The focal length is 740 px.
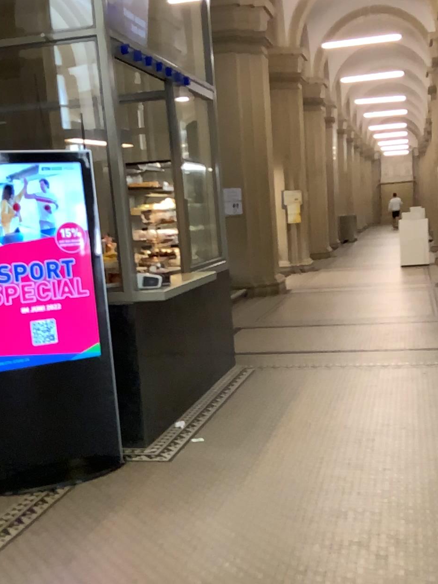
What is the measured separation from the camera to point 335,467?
13.1ft

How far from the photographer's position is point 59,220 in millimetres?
4213

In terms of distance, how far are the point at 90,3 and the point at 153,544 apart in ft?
9.82

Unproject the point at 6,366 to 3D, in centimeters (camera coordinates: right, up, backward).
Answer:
(-116, -41, -409)

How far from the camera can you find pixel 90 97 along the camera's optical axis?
14.6 feet

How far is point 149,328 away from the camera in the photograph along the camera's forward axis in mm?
4770

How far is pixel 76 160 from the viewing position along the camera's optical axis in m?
4.29

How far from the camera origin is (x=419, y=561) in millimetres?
2862

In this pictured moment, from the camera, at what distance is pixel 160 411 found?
16.0 ft

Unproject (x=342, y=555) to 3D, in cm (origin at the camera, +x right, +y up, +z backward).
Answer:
(51, -109, -299)

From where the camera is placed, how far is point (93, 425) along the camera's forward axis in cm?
441

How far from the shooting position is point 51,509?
373cm

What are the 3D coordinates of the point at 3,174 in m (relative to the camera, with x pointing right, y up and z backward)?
(-1.15, 0.62, -4.05)
